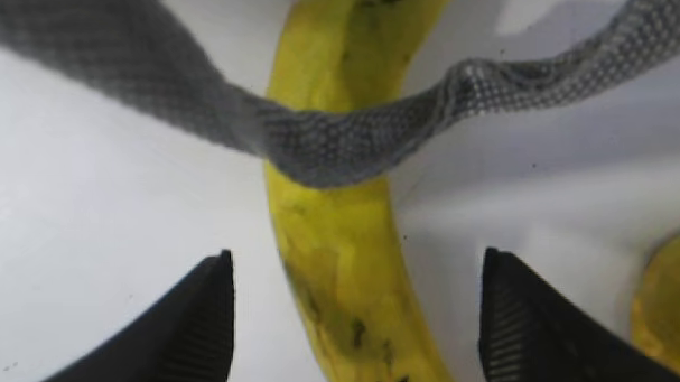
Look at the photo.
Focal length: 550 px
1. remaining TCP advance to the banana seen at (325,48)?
43 millimeters along the approach axis.
